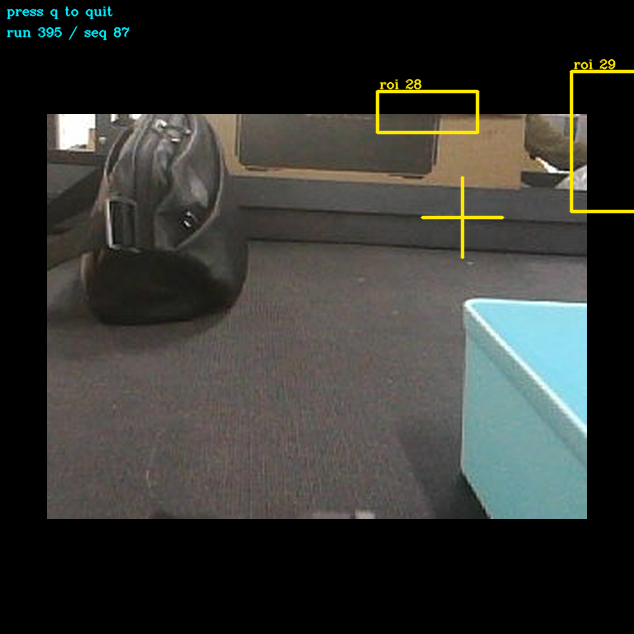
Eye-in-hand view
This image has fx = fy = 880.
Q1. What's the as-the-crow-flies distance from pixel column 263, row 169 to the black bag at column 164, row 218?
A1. 38.5 centimetres.

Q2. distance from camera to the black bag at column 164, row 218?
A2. 72.5 centimetres.

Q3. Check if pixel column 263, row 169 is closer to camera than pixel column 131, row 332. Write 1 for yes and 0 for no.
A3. 0

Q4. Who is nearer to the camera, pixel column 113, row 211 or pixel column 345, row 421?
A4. Pixel column 345, row 421.

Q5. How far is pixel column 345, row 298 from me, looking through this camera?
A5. 87.3 centimetres.

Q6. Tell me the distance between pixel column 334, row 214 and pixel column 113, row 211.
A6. 44.6 centimetres.

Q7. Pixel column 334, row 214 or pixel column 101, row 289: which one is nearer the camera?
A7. Pixel column 101, row 289.

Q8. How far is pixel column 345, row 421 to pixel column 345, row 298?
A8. 30.0 centimetres.

